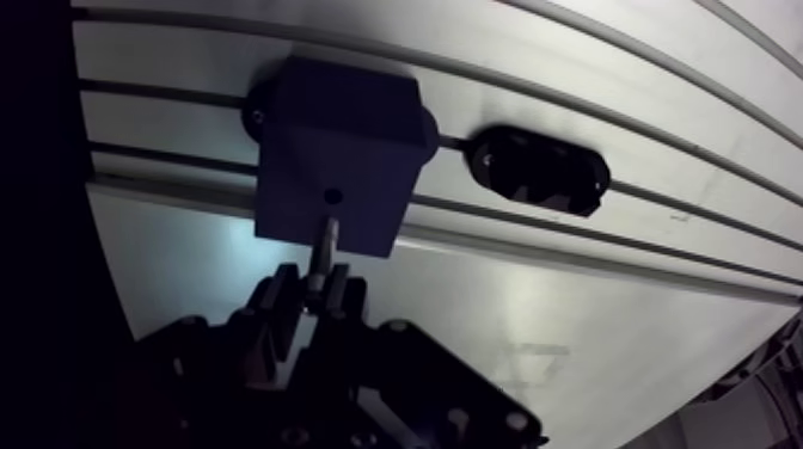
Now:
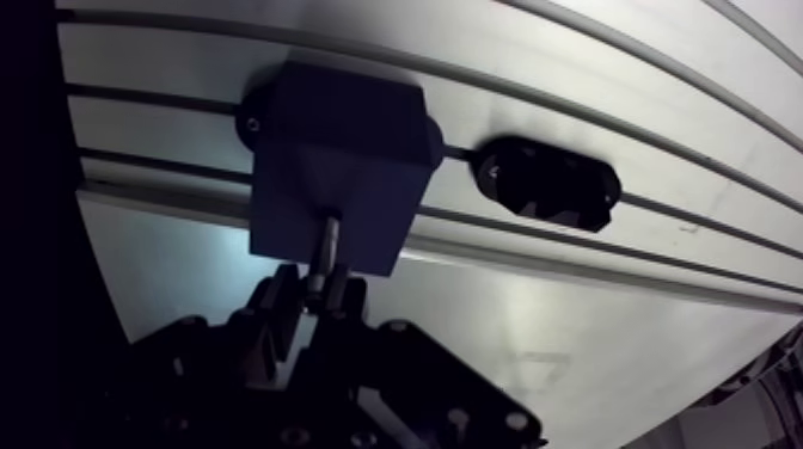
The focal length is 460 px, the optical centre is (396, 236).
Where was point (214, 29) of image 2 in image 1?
[222, 26]
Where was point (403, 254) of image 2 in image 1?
[399, 242]
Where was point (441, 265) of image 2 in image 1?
[439, 254]
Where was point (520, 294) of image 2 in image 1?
[516, 282]
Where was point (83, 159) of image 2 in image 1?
[93, 153]
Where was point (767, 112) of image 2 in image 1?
[751, 100]
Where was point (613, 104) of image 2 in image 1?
[599, 93]
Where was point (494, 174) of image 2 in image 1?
[487, 162]
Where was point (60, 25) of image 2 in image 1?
[75, 23]
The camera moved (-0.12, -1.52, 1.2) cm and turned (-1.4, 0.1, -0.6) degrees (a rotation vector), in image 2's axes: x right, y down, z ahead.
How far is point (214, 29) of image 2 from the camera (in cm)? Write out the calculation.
Same point in image 1: (222, 26)
Lens distortion: too large to triangulate
Depth by eye ≈ 20.8 cm
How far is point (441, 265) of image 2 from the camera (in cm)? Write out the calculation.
Same point in image 1: (439, 254)
Lens distortion: small
With the camera's turn undone = (439, 254) rotated by (1.4, -0.1, 0.6) degrees = (438, 243)
Shift in y = 243 − 265 = -22 px
Pixels from centre = 243 − 236 = 7 px
Depth = (focal length × move down − pixels from centre × move ahead) / shift = (460 × (-1.52) − 7 × 1.2) / (-22) = (-699.2 − 8.4) / (-22) = -707.6 / (-22) = 32.2 cm
